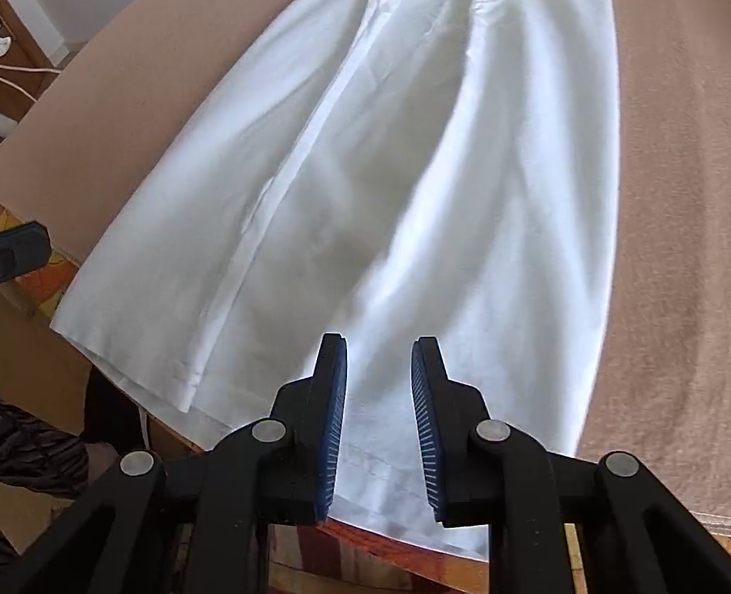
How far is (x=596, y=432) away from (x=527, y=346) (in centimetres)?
4.3

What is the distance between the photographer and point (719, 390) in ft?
0.410

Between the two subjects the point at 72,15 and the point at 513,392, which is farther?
the point at 72,15

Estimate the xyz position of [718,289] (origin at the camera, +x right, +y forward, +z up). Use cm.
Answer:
(15.1, 13.9, -0.3)

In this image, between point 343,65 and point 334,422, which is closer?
point 334,422

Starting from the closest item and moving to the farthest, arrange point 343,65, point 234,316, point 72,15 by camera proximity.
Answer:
point 234,316 → point 343,65 → point 72,15

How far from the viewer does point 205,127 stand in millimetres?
219

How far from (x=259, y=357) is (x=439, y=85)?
0.163m

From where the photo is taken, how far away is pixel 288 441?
0.261 feet

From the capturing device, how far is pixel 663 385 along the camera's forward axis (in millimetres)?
133

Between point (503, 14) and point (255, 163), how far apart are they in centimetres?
17.9

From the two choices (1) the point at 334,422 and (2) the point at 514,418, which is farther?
(2) the point at 514,418

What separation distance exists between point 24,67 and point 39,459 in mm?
1486

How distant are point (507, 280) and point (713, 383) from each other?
0.326ft

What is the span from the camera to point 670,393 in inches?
5.14

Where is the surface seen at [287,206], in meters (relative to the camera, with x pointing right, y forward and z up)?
(-0.036, 0.193, 0.042)

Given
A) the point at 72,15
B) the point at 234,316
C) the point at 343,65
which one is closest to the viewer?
the point at 234,316

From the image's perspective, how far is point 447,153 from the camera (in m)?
0.184

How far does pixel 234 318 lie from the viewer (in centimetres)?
17.7

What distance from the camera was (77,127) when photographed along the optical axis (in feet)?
0.953

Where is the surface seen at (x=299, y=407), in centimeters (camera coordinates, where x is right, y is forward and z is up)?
(-1.4, 9.2, -2.5)

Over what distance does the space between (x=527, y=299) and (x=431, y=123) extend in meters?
0.101

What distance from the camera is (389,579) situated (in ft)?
1.431
